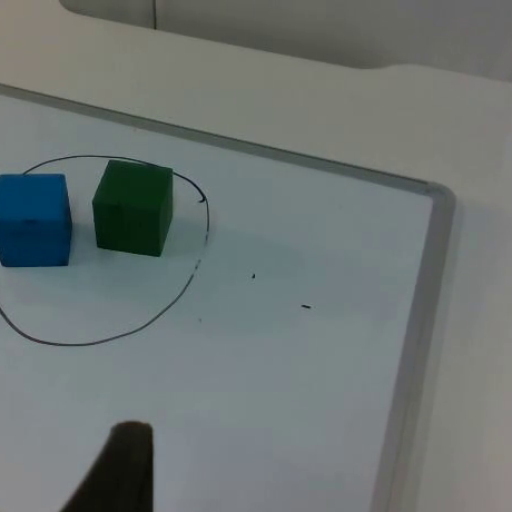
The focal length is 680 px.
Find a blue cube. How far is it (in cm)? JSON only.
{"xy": [30, 216], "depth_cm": 46.5}
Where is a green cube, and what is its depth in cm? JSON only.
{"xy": [133, 203], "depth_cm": 47.4}
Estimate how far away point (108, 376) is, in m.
0.440
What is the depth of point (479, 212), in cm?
54.4
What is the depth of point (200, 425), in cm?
41.5
